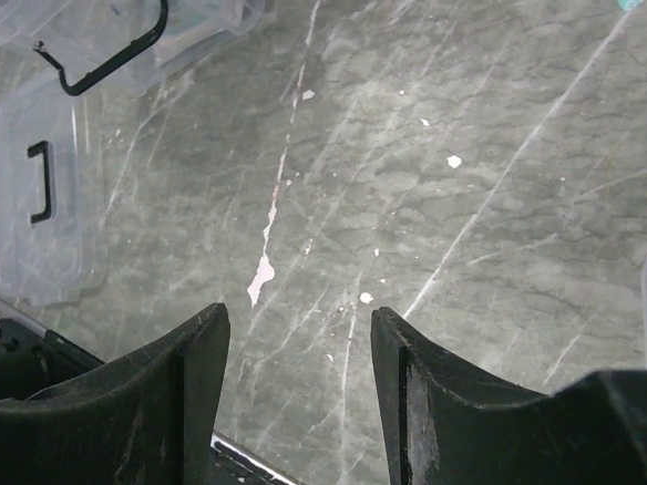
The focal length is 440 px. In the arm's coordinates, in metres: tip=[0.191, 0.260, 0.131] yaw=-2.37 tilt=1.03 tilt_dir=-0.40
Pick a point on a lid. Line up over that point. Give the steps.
Lid: at (37, 222)
Where the gripper would land: (423, 298)
Offset right in the picture ≈ -0.373 m
Offset up in the picture ≈ 0.063 m
Picture right, in the arm's axes = (cos(yaw), sin(yaw)) = (cos(-2.37), sin(-2.37)) = (-0.717, -0.697)
Picture up, in the arm's axes = (-sin(yaw), cos(yaw)) = (0.697, -0.717)
Move = offset right · picture right + offset up · picture up = -0.373 · (-0.717, -0.697) + 0.063 · (0.697, -0.717) = (0.311, 0.215) m
Goal = tip + move = (0.191, 0.260) + (0.311, 0.215) = (0.502, 0.475) m
Length of the move = √(0.311² + 0.215²) = 0.378 m
Already lined up (within 0.02 m)? 0.378 ≥ 0.02, so no
